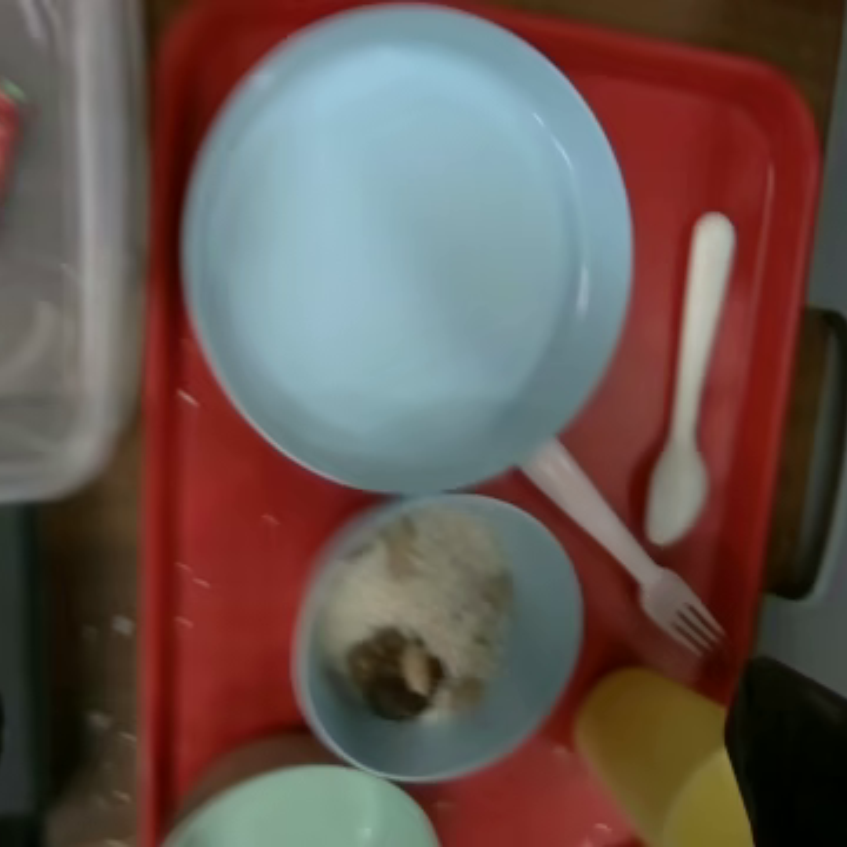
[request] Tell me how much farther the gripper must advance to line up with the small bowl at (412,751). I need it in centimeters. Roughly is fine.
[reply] Approx. 15 centimeters.
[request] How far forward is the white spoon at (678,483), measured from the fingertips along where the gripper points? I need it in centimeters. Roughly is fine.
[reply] Approx. 25 centimeters.
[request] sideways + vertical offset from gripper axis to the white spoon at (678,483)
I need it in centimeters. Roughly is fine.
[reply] Right by 15 centimeters and down by 11 centimeters.
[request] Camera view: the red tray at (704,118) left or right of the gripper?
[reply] Right.
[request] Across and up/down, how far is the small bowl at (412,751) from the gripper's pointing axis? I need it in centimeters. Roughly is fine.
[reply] Right by 2 centimeters and down by 19 centimeters.
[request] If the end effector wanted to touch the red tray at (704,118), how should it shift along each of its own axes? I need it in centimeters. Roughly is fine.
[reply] Right by 15 centimeters, up by 5 centimeters and forward by 30 centimeters.
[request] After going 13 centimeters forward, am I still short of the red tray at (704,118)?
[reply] Yes.
